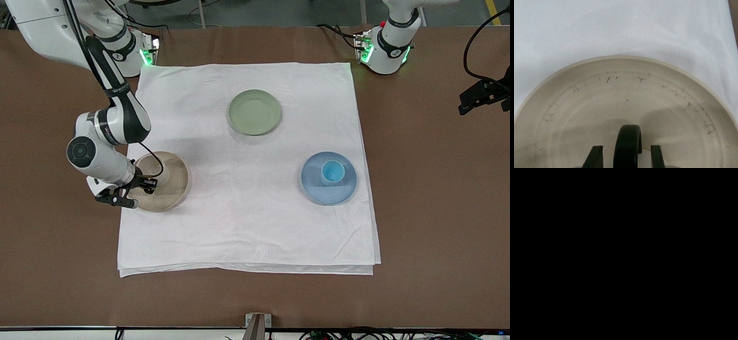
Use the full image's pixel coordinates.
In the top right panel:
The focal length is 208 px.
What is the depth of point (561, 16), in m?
0.194
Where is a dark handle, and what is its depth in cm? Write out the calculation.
Pixel: (626, 158)
Endpoints: (613, 162), (637, 163)
Size in the image = sqrt((637 - 613)^2 + (163 - 162)^2) = 24 px
Actual size ≈ 1.6 cm
Distance = focal length * actual size / size in the image = 208 * 1.6 / 24 = 13.9 cm
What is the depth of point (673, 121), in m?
0.204
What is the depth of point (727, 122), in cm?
19.5
